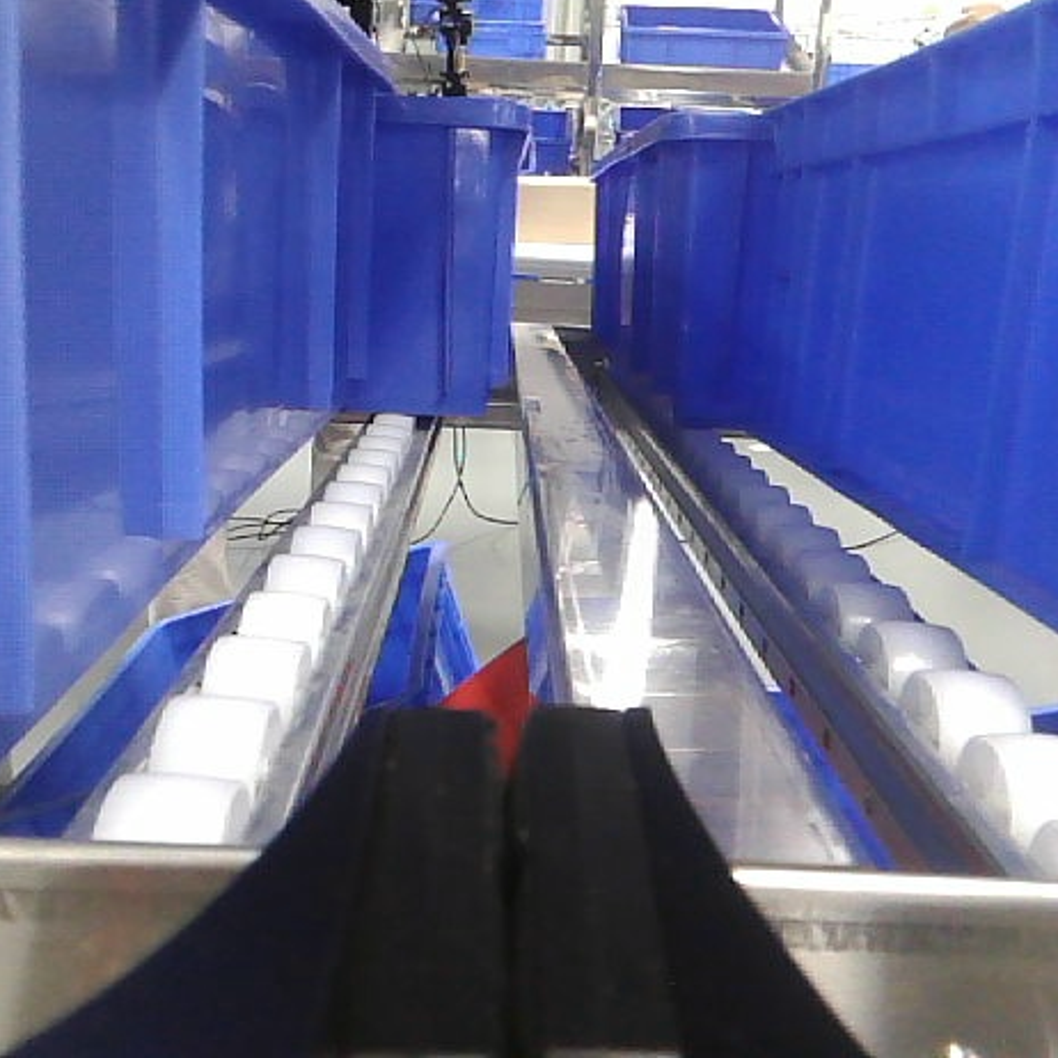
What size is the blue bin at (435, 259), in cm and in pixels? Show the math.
True size ≈ 17.8 cm
Edges: (421, 414), (450, 99)
Size in the image = √((450 − 421)² + (414 − 99)²) = 316 px
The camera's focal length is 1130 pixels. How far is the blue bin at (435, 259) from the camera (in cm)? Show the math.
Distance = focal length × true size / size in the image = 1130 × 17.8 / 316 = 63.7 cm
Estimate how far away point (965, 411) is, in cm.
34.9
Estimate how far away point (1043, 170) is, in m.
0.312
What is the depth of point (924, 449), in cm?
37.6
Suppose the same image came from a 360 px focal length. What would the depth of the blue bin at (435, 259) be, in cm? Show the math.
Distance = focal length × true size / size in the image = 360 × 17.8 / 316 = 20.3 cm
